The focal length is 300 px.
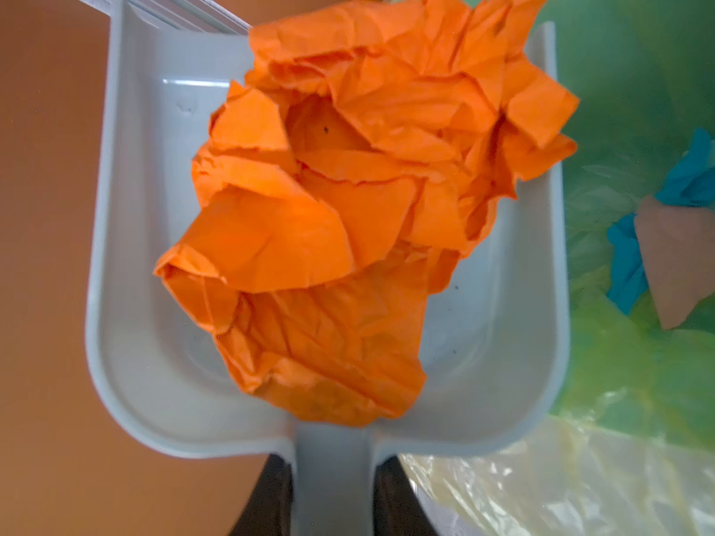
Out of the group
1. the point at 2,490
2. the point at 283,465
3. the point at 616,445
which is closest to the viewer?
the point at 283,465

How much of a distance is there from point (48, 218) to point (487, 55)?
13.64 inches

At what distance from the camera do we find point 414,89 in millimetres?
81

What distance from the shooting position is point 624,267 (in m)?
0.271

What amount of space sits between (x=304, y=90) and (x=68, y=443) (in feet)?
1.136

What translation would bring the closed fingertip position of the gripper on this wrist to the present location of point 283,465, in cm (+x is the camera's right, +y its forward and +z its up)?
(-0.8, -2.7, 0.7)

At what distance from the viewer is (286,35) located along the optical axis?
0.071 metres

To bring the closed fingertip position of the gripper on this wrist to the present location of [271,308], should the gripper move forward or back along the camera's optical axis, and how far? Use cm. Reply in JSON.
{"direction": "back", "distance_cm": 2.4}

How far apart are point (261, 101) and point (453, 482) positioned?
14.1cm

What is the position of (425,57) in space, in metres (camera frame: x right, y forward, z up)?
(0.018, 0.082, 0.053)

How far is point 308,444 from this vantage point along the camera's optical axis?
0.246 ft

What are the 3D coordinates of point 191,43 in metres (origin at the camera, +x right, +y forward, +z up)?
(-0.052, 0.089, 0.066)

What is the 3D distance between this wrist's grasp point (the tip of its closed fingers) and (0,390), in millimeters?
305

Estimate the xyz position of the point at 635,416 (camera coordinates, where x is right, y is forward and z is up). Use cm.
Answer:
(7.8, 9.3, -3.9)

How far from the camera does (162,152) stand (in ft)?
0.308

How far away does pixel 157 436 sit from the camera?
79 mm

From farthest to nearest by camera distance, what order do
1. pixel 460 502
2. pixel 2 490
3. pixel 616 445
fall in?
pixel 2 490, pixel 460 502, pixel 616 445

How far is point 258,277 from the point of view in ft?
0.223

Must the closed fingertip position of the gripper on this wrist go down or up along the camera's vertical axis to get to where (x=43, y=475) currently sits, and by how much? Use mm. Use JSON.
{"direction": "down", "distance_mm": 113}

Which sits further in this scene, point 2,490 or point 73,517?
point 73,517

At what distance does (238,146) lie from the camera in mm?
72

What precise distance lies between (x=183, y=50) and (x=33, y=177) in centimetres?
26.8

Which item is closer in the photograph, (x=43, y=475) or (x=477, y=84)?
(x=477, y=84)

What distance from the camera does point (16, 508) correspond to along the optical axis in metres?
0.220

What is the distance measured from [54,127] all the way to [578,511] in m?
0.412

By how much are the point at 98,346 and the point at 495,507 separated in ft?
0.451

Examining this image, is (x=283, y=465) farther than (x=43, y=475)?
No
